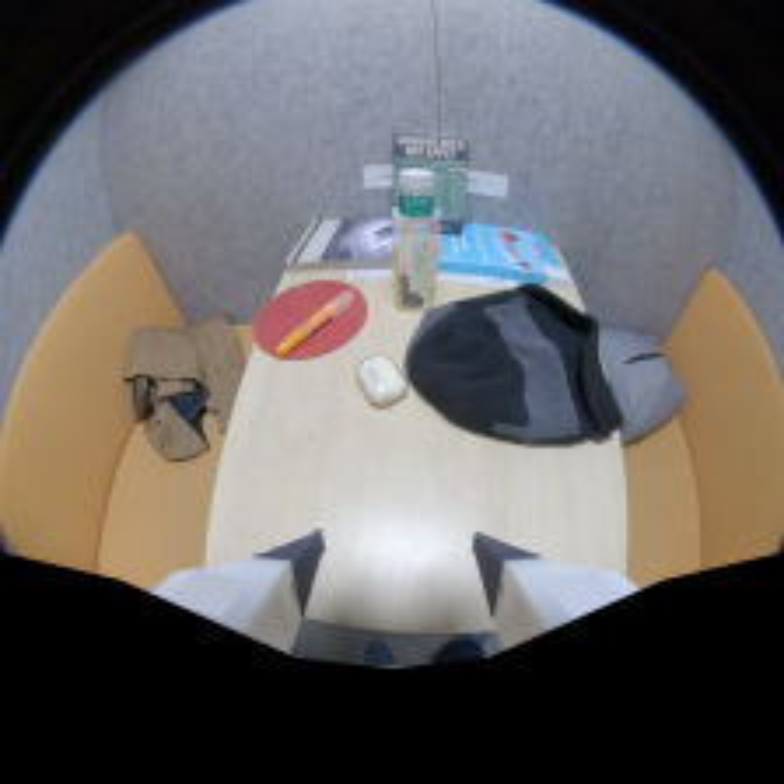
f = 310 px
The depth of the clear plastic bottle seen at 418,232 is 32.9 cm.
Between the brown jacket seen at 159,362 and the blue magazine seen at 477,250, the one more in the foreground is the blue magazine.
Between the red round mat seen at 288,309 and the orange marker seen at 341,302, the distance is 9.1 cm.
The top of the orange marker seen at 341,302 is 2.1 cm above the table.
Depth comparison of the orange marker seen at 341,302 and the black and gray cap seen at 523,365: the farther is the orange marker.
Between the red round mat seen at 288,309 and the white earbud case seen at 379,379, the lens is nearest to the white earbud case.
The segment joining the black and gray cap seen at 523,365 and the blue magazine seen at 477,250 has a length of 27.3 cm.
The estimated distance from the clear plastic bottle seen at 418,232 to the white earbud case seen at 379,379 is 18.3 cm.
